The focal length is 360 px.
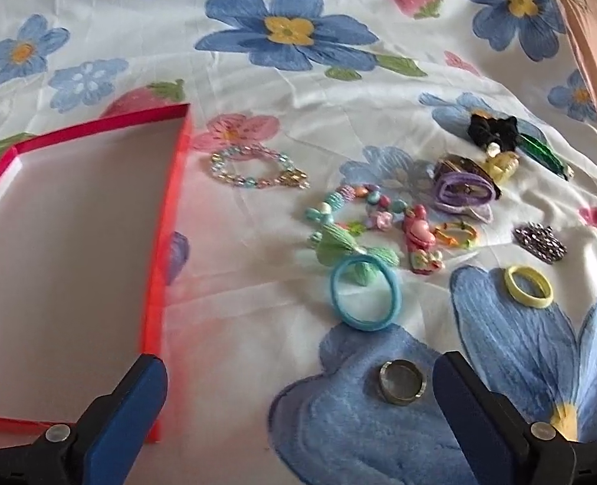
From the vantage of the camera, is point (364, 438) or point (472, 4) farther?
point (472, 4)

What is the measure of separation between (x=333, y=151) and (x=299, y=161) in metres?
0.034

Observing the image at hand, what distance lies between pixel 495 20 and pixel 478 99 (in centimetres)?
31.8

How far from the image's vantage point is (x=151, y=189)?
10.38 inches

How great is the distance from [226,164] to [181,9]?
1.212 ft

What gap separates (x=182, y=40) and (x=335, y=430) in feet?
1.752

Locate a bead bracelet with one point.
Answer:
[257,169]

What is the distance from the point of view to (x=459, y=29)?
589 millimetres

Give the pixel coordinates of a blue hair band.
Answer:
[364, 293]

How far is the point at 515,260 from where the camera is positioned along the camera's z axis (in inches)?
9.15

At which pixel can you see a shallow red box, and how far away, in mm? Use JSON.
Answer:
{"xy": [48, 266], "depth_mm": 210}

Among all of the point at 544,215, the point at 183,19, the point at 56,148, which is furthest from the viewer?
the point at 183,19

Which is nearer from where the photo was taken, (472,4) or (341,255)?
(341,255)

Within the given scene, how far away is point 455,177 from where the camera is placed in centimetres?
26.5

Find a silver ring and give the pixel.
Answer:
(402, 382)

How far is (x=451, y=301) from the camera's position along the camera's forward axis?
193 millimetres

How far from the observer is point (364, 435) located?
0.450ft

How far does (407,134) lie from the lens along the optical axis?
1.105ft

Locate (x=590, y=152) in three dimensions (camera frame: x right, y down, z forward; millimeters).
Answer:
(523, -168, 483)

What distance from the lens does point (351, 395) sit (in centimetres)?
15.1

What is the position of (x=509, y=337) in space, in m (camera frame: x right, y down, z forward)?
(0.121, 0.054, 0.178)

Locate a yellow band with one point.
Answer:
(527, 287)
